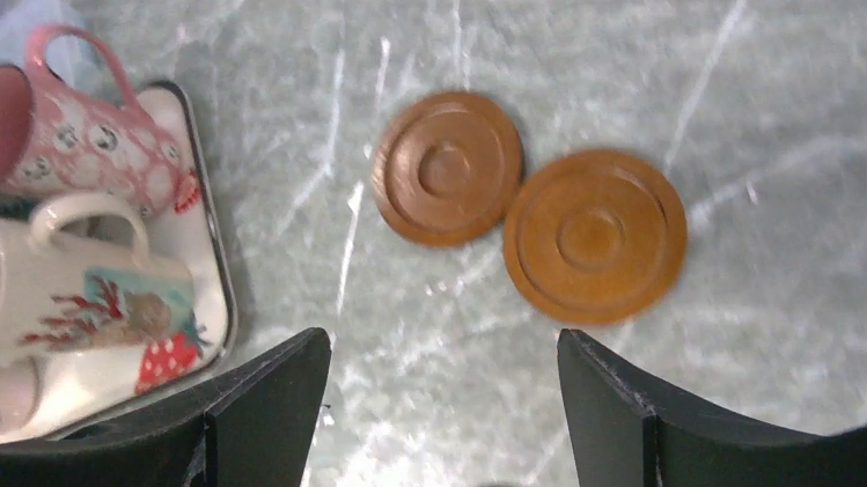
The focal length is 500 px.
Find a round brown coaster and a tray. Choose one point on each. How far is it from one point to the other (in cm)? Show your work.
Round brown coaster: at (447, 159), depth ≈ 34.5 cm
Tray: at (93, 381), depth ≈ 44.7 cm
Difference across the image ≈ 36.6 cm
Depth difference = 44.7 - 34.5 = 10.2 cm
Distance = √(difference across the image² + depth difference²) = √(36.6² + 10.2²) = 38.0 cm
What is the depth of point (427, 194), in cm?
34.6
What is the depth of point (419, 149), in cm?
35.1
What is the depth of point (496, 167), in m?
0.330
